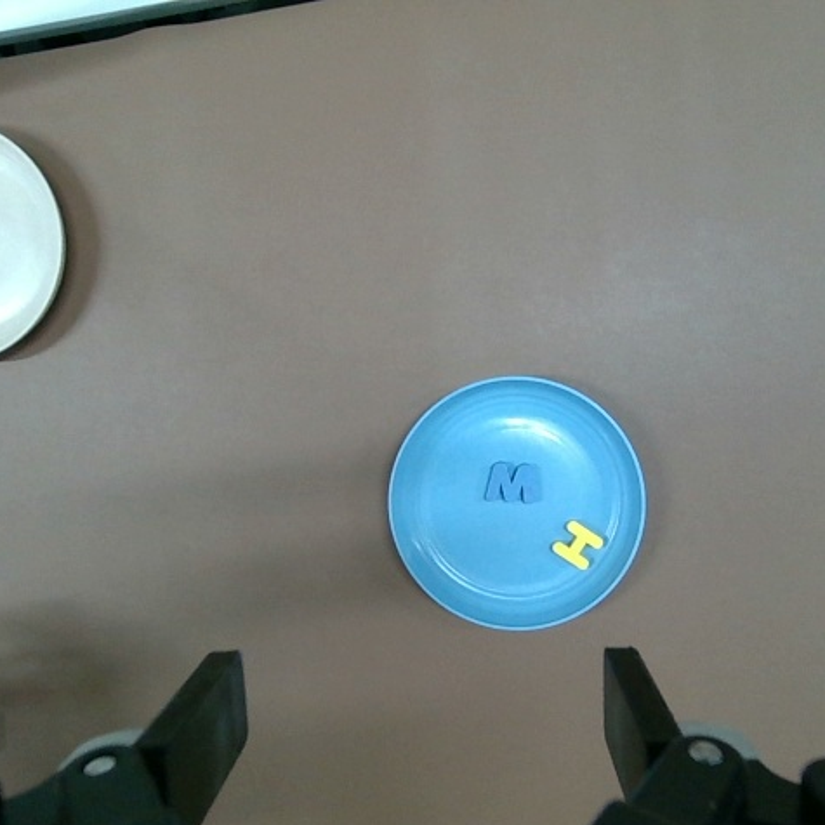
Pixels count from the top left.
How far must the end effector move forward until its tips are level with the blue plate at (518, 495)?
a. 237.4 cm b. 68.2 cm c. 36.5 cm d. 127.2 cm

c

Can you confirm the blue plate lies to the right of the end effector?
a. Yes b. No

a

